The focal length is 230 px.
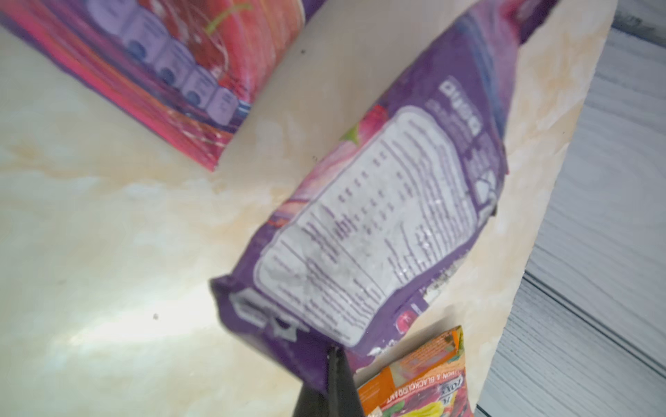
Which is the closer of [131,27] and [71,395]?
[131,27]

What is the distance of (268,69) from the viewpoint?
0.08m

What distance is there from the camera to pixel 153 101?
7.5cm

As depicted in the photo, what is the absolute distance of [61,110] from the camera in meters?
0.08

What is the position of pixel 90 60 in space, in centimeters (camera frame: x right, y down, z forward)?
(-6.9, -4.3, 6.7)

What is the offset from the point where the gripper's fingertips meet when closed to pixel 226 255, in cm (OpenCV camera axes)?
(-5.4, -3.4, 2.6)

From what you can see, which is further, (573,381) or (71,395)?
(573,381)

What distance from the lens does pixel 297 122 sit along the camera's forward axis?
110 mm

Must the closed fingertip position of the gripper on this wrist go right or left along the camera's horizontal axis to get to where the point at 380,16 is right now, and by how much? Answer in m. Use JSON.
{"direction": "right", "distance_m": 0.023}

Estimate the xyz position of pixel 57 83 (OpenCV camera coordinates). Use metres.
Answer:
(-0.091, -0.044, 0.079)

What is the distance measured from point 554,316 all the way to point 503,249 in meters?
0.14

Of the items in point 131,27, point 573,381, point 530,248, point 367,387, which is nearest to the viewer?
point 131,27

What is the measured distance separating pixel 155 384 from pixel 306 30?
7.45 inches

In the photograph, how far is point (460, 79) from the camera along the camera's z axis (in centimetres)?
6.4

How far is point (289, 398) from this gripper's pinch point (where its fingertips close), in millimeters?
114

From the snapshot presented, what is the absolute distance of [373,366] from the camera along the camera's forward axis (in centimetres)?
19.6

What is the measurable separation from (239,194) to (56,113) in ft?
0.21

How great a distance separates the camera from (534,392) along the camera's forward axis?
28.9cm

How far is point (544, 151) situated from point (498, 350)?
268mm

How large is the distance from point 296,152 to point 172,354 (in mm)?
126

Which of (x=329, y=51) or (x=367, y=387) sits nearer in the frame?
(x=329, y=51)

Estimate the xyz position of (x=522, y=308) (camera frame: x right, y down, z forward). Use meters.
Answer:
(0.238, 0.098, 0.285)

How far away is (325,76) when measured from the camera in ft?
0.35

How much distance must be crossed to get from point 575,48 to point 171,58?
0.23m

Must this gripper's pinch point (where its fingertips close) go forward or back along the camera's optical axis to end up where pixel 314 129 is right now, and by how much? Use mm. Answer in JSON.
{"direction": "forward", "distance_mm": 18}

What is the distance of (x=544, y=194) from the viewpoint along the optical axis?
0.637 ft

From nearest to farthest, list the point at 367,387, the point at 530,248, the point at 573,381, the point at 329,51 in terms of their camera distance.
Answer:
the point at 329,51, the point at 367,387, the point at 530,248, the point at 573,381
